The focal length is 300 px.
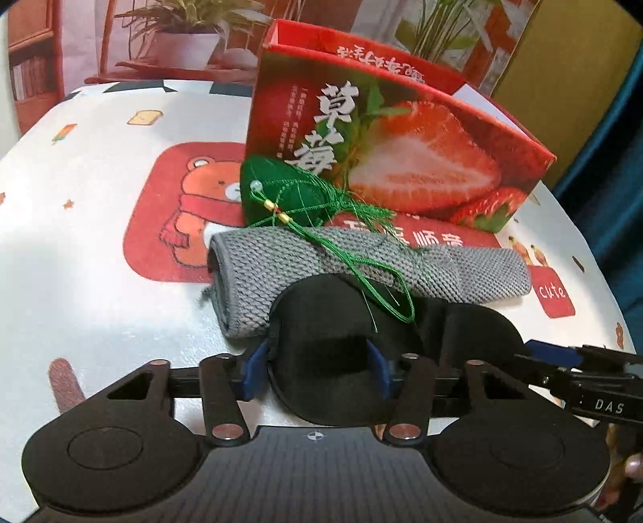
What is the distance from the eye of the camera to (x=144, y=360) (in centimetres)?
14.1

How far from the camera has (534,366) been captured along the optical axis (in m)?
0.153

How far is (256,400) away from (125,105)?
40.0 centimetres

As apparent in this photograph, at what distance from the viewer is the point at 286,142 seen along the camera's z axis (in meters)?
0.212

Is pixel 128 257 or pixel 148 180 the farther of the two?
pixel 148 180

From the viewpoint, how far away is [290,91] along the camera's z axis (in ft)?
0.587

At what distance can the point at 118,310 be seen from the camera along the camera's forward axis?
152 mm

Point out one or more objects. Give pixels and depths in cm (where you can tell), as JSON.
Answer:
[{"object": "black sleep mask", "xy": [386, 346]}, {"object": "rolled grey knitted cloth", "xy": [368, 271], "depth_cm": 18.4}, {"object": "table", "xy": [93, 282], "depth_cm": 15.7}, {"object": "open red strawberry box", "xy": [402, 161], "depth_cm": 23.2}, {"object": "green tasselled sachet", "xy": [281, 193], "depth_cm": 18.0}]

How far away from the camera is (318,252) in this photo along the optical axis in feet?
0.576

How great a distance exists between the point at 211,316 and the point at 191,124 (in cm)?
24.0

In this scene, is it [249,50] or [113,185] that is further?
[249,50]

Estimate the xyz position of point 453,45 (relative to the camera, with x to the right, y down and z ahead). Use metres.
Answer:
(0.292, -0.477, 0.468)

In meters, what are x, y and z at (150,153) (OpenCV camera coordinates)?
(-0.163, -0.110, 0.246)

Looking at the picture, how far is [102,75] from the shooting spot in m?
0.416

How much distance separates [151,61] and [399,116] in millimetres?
555

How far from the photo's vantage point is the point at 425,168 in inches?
9.37

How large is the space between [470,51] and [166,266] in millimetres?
711

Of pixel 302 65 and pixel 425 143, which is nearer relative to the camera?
pixel 302 65
